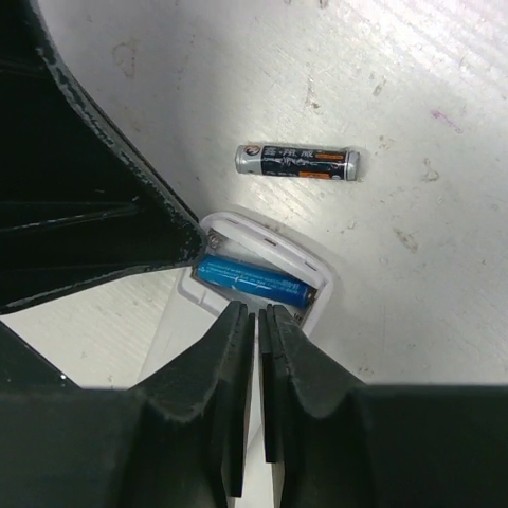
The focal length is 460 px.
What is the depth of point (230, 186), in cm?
17.3
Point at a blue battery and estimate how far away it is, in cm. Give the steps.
Pixel: (225, 272)
Edge pixels: (198, 265), (313, 296)
Apparent size = √((313 − 198)² + (296 − 265)²) = 119 px
Actual size ≈ 4.4 cm
Distance = focal length × actual size / apparent size = 460 × 4.4 / 119 = 17.0 cm
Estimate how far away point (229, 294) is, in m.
0.173
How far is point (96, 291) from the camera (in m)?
0.205
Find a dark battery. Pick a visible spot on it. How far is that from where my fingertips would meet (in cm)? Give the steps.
Where the fingertips would meet: at (255, 309), depth ≈ 14.9 cm
Dark battery: at (262, 159), depth ≈ 15.6 cm
Ahead = object depth − fingertip depth = 15.6 − 14.9 = 0.7 cm
Right of the fingertips ≈ 0.2 cm
Down from the fingertips ≈ -5.0 cm
Total distance = √(ahead² + right² + down²) = √(0.7² + 0.2² + (-5.0)²) = 5.1 cm
